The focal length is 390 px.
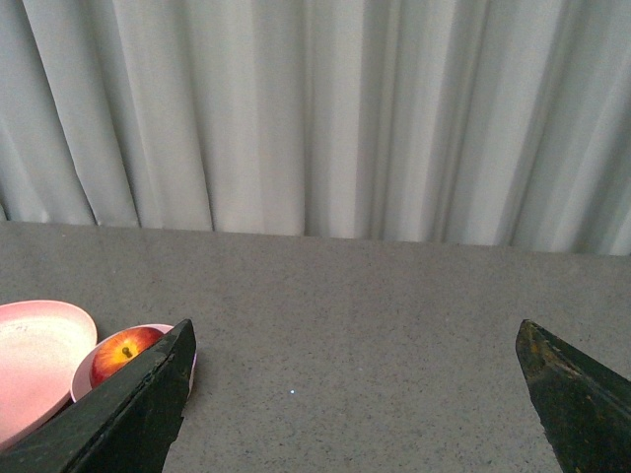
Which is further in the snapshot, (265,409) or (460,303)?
(460,303)

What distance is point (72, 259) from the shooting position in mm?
666

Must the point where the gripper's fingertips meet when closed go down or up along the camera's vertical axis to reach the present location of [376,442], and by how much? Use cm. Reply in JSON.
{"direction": "down", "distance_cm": 17.5}

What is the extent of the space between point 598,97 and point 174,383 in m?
0.719

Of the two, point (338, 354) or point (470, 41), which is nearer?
point (338, 354)

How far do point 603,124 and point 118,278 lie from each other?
0.792 metres

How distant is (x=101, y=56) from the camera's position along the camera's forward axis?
61.3 centimetres

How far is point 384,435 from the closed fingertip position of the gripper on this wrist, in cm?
34.2

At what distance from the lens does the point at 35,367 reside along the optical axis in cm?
46.4

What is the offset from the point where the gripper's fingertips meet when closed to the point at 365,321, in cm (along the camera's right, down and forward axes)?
(5.9, 8.7, 43.5)

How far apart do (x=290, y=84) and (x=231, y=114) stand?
4.27 inches

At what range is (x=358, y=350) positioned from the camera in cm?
49.0

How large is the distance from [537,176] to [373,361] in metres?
0.471

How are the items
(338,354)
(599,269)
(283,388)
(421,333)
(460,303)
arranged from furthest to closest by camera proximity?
1. (599,269)
2. (460,303)
3. (421,333)
4. (338,354)
5. (283,388)

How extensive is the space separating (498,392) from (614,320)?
9.70 inches

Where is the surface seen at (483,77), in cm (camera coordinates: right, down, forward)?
(26.4, -25.9, 61.5)

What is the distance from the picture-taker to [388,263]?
0.666m

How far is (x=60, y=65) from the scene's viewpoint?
1.923ft

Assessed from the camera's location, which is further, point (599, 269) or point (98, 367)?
point (599, 269)

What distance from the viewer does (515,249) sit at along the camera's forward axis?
2.324ft

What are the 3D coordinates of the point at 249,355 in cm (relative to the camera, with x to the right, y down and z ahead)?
(-8.1, 14.0, 48.1)

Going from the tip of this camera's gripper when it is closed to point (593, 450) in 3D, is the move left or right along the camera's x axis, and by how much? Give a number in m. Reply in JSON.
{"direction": "right", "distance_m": 0.046}

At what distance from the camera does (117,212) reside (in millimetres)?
740

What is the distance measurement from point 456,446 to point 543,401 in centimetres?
34.4

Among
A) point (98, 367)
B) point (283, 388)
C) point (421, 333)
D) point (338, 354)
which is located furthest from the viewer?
point (421, 333)

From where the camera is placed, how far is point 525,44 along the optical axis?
0.560 m

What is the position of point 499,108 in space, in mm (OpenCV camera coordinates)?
(290, -210, 617)
